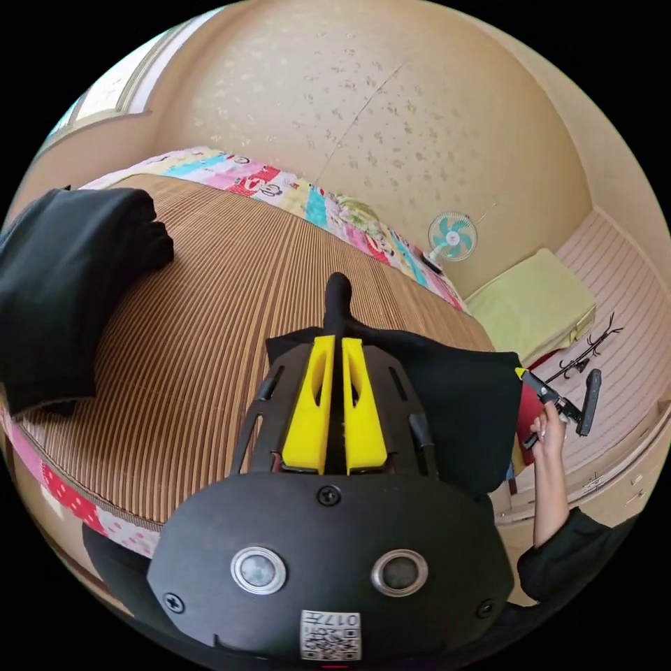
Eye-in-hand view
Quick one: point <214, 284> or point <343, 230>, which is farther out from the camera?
point <343, 230>
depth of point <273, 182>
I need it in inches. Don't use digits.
thirty-seven inches
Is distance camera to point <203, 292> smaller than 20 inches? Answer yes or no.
yes
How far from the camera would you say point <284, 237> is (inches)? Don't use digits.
twenty-four inches
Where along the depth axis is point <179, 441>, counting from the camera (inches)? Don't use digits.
seven inches
